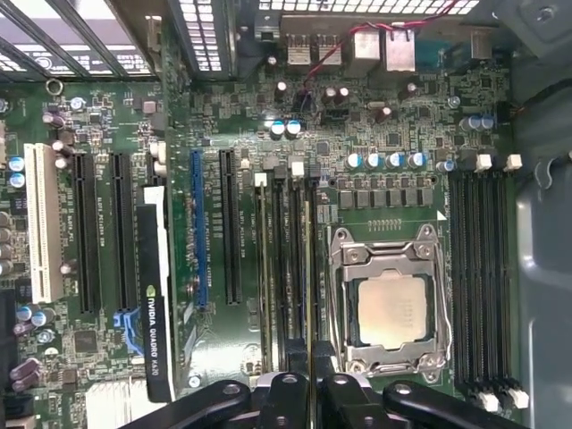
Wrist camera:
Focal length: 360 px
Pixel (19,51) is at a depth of 16.6cm.
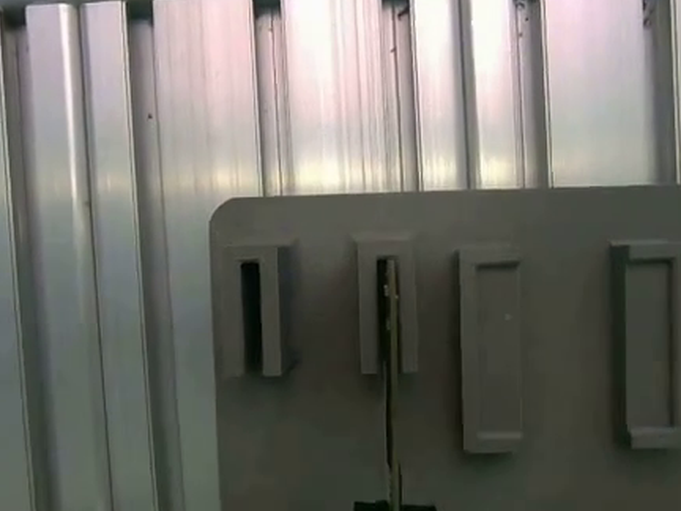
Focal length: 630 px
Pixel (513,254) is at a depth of 17.5cm.
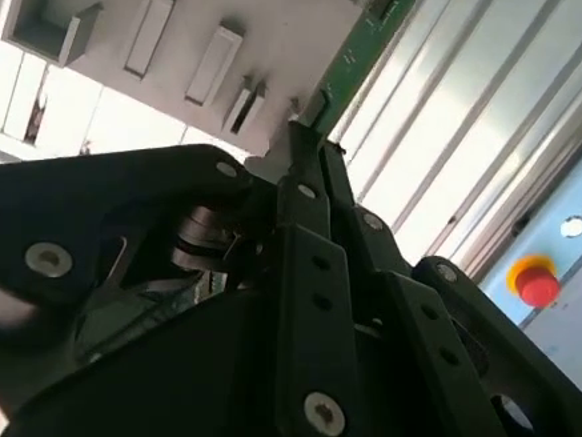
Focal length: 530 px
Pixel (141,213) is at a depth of 9.6cm.
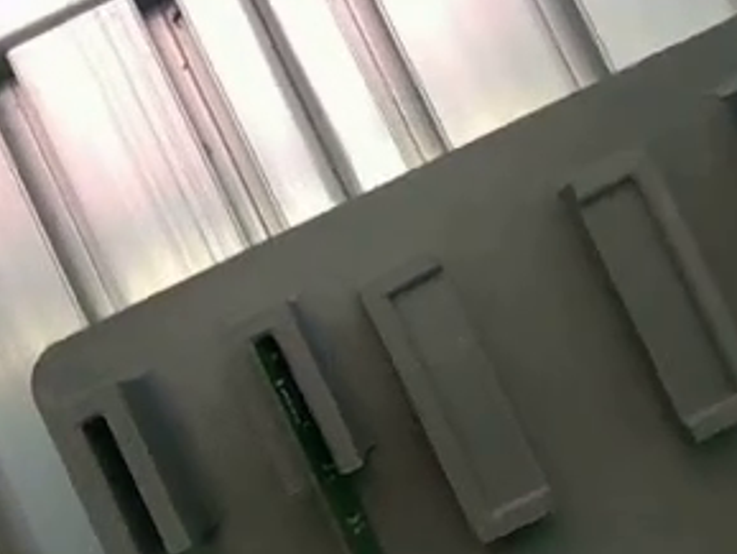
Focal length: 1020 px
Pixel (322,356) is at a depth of 20.9cm.
